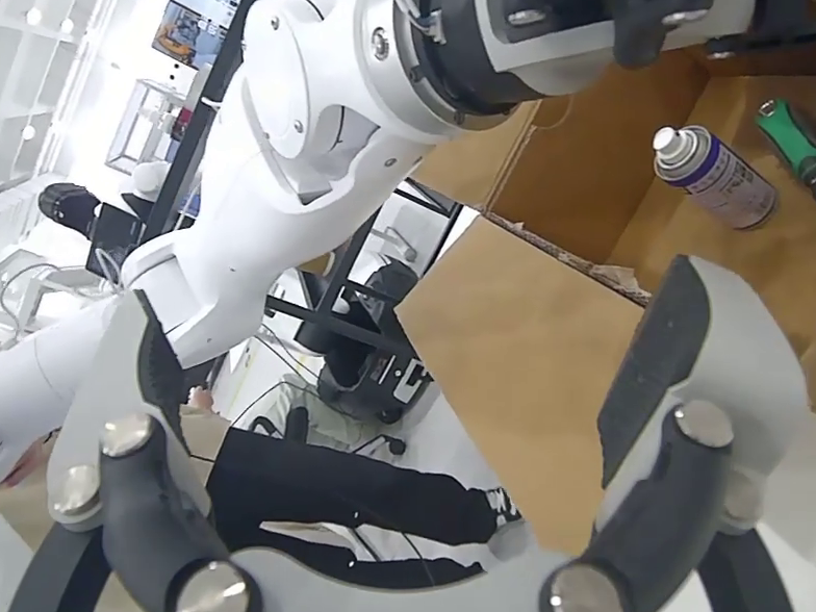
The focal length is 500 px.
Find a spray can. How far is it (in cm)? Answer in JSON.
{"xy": [692, 159], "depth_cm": 35.2}
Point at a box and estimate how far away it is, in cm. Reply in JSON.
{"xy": [516, 320], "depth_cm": 33.3}
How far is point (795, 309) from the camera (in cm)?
34.5
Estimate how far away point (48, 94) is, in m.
4.725
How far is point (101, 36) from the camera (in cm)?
462.6
